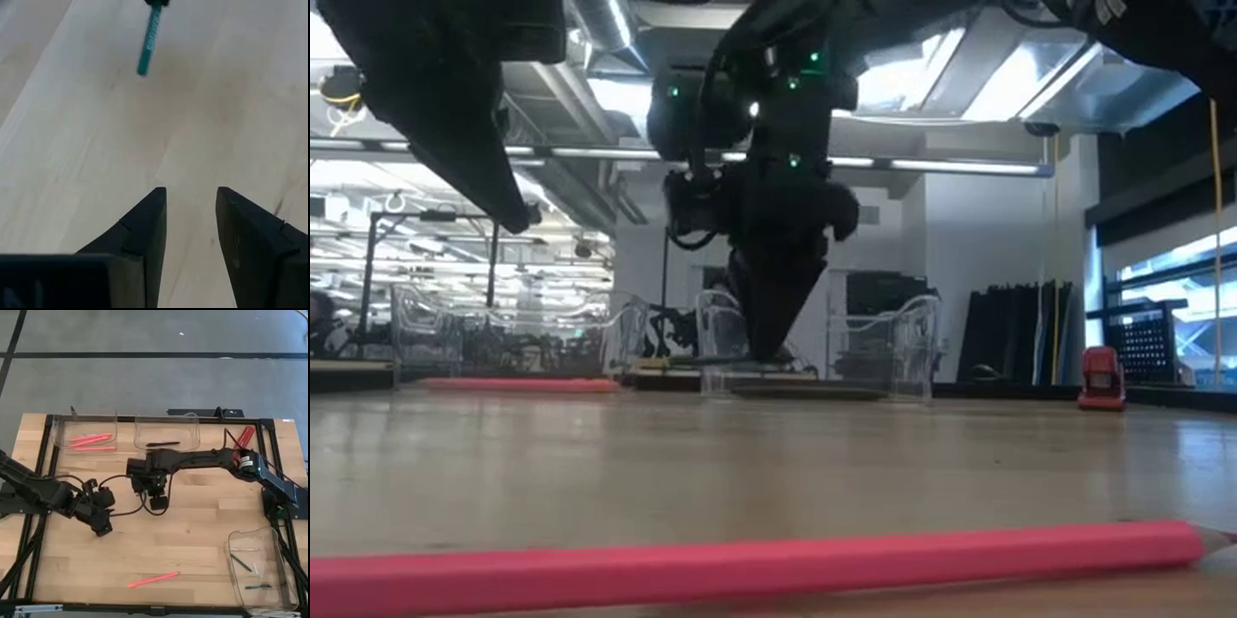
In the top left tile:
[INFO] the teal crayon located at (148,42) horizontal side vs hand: left
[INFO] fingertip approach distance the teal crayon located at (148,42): 135mm
